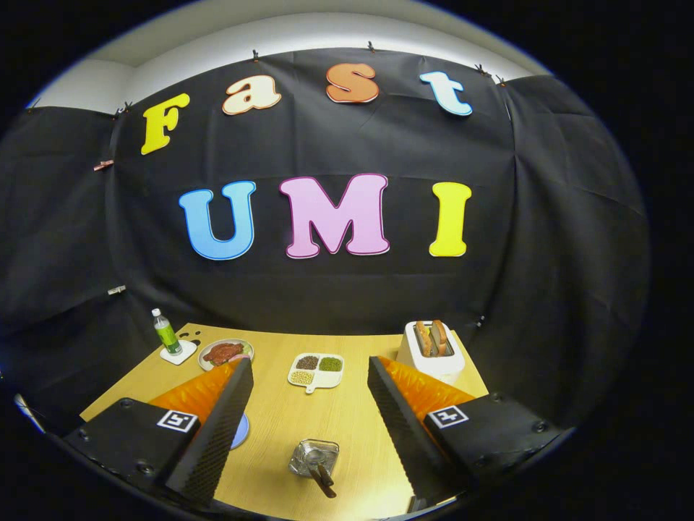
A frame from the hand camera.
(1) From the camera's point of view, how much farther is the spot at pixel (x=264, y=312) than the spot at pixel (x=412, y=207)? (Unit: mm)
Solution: The depth gap between the spot at pixel (x=412, y=207) and the farther spot at pixel (x=264, y=312) is 126 mm.
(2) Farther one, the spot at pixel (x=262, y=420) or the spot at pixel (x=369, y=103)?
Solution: For the spot at pixel (x=262, y=420) versus the spot at pixel (x=369, y=103), the deeper object is the spot at pixel (x=369, y=103).
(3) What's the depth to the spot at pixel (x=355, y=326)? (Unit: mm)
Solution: The distance between the lens and the spot at pixel (x=355, y=326) is 937 mm.
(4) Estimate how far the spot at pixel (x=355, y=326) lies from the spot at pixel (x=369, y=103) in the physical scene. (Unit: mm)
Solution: Measured point to point, the spot at pixel (x=369, y=103) and the spot at pixel (x=355, y=326) are 990 mm apart.
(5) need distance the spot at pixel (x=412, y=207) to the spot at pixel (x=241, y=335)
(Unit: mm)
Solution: The distance separating the spot at pixel (x=412, y=207) and the spot at pixel (x=241, y=335) is roughly 871 mm.
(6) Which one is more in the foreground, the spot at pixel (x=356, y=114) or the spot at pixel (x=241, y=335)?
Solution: The nearer to the camera, of the spot at pixel (x=356, y=114) and the spot at pixel (x=241, y=335), is the spot at pixel (x=356, y=114).
